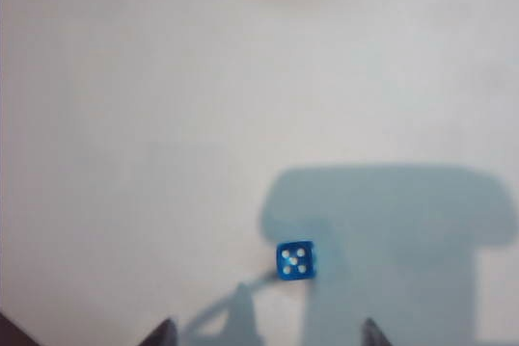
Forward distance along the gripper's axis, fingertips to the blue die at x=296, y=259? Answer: 1.4 in
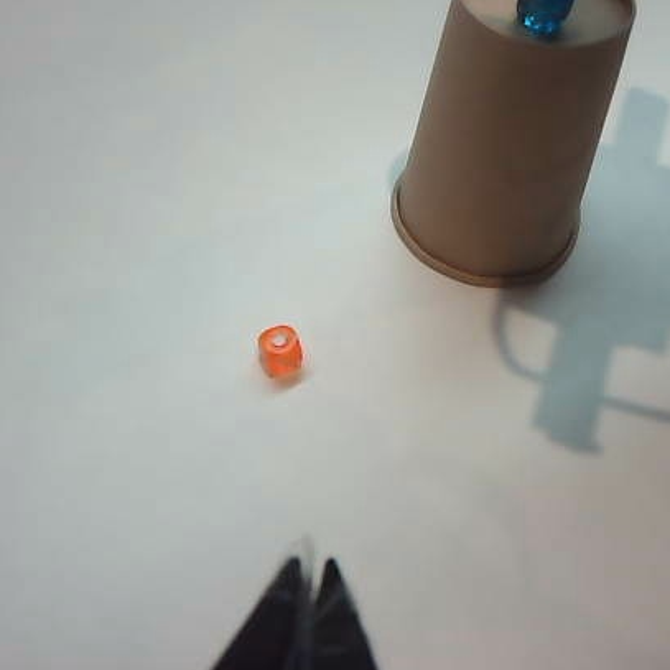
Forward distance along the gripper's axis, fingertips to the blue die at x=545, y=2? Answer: 6.0 in
